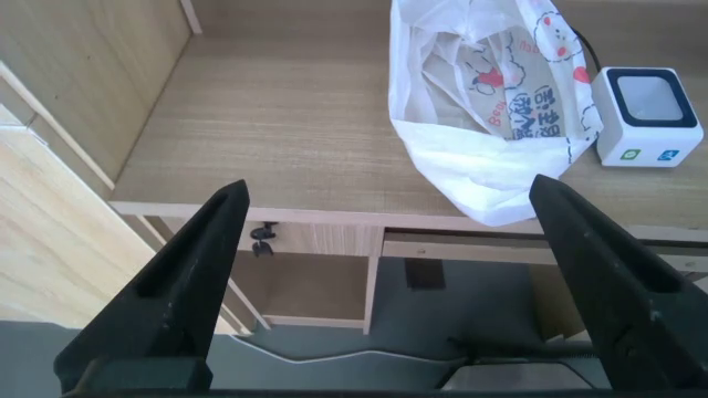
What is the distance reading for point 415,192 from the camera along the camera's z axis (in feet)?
1.335

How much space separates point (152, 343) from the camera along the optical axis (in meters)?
0.071

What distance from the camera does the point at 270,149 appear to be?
0.435 m

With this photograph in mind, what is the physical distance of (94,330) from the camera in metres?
0.074

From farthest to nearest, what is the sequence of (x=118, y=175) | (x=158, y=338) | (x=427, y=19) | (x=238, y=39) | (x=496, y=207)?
(x=238, y=39), (x=427, y=19), (x=118, y=175), (x=496, y=207), (x=158, y=338)

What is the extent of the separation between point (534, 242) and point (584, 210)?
0.425 metres

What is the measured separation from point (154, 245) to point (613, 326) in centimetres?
53.5

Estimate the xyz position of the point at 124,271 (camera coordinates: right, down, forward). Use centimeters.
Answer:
(-36.5, 10.5, 57.6)

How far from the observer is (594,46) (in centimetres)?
57.9

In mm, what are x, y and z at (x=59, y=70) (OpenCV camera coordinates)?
(-268, -124, 327)

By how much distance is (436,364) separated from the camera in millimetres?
944

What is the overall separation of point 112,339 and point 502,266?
1136mm

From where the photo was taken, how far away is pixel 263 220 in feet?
1.320

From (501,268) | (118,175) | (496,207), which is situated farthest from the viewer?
(501,268)

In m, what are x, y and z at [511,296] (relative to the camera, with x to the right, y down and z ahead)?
(0.452, 0.261, 1.036)

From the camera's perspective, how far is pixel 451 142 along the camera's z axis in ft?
1.123

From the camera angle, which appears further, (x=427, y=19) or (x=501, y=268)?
(x=501, y=268)

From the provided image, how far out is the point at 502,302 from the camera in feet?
3.373

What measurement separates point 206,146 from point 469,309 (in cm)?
84.9

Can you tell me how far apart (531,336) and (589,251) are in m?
1.035

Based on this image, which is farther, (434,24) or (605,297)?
(434,24)

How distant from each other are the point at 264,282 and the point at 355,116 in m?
0.569

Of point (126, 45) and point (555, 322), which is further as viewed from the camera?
point (555, 322)
